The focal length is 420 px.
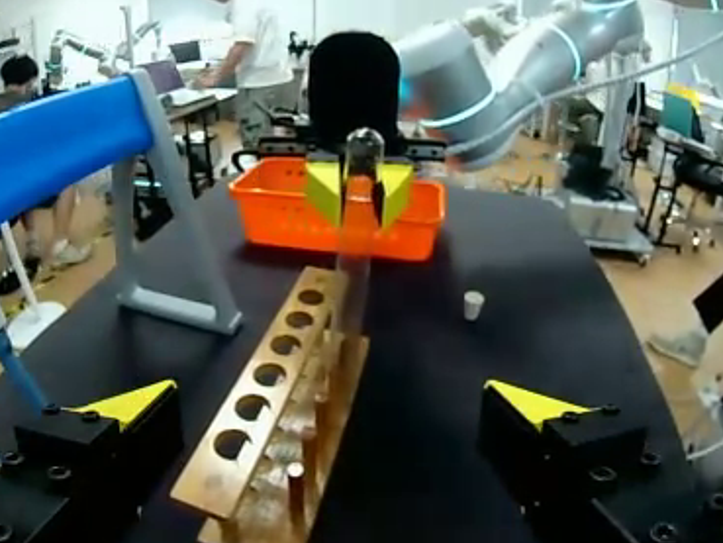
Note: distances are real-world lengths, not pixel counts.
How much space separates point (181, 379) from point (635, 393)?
0.453 metres

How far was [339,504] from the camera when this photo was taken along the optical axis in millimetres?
269

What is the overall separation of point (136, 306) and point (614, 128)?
2630 mm

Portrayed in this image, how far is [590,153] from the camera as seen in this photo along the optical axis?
88.67 inches

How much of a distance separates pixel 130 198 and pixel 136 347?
0.158 m

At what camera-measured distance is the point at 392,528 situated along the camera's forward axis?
254 millimetres

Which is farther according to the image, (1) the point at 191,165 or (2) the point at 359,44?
(1) the point at 191,165

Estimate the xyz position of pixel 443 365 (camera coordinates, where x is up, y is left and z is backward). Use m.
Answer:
(-0.093, -0.081, -0.397)

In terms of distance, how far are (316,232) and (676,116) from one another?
2514 mm

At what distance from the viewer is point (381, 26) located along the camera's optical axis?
448.2 cm

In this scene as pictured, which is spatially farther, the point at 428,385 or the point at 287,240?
the point at 287,240

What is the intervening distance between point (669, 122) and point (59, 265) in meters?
3.688

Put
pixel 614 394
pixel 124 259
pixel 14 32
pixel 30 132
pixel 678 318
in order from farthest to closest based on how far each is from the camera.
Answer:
1. pixel 14 32
2. pixel 678 318
3. pixel 124 259
4. pixel 614 394
5. pixel 30 132

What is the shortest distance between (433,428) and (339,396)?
85 mm

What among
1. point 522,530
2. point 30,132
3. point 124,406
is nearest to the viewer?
point 124,406

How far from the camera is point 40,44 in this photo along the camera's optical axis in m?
3.238

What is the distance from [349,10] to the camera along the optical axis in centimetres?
443.0

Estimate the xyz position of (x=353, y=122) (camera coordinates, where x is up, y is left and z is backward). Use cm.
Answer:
(10.9, 0.5, -29.2)

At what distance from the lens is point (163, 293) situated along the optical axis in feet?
1.565

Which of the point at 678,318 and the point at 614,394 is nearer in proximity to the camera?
the point at 614,394

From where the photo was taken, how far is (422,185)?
631 mm

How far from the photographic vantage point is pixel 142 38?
8.888 ft

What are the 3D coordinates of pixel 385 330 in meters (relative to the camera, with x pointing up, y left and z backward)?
(-0.063, -0.025, -0.441)
